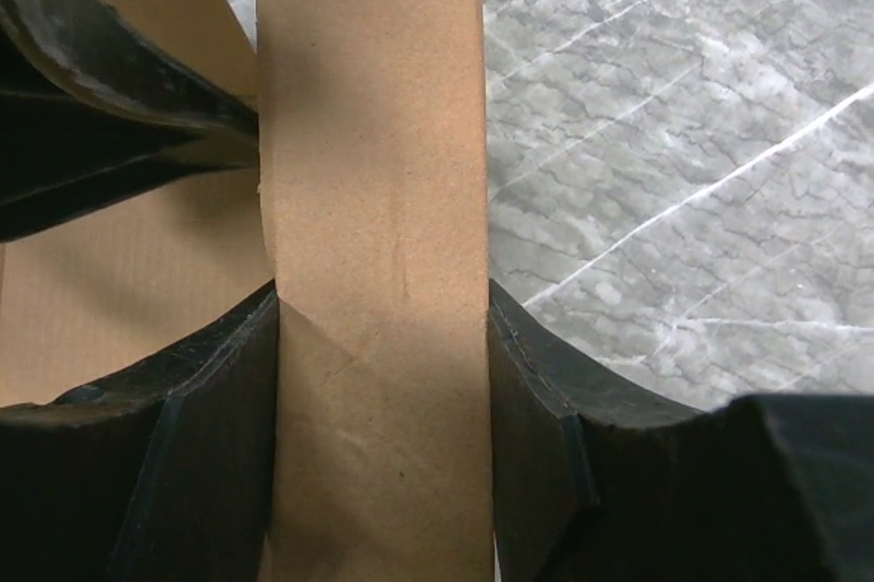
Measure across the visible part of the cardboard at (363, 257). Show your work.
Physical size ≈ 4.4 cm
Edge pixels: (272, 261), (486, 253)
Apparent size = √((486 - 272)² + (261 - 253)²) = 214 px
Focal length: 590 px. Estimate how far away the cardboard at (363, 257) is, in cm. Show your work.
Depth = focal length × physical size / apparent size = 590 × 4.4 / 214 = 12.1 cm
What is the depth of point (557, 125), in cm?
21.9
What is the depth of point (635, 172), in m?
0.22
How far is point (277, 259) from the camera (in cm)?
12.4
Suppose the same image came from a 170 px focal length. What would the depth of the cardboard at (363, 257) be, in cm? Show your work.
Depth = focal length × physical size / apparent size = 170 × 4.4 / 214 = 3.5 cm
